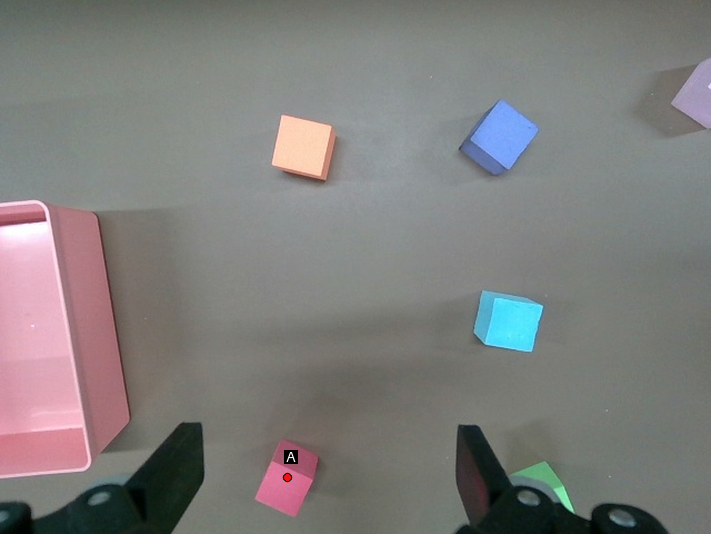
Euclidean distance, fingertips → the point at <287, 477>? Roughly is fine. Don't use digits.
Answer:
Seventeen inches.
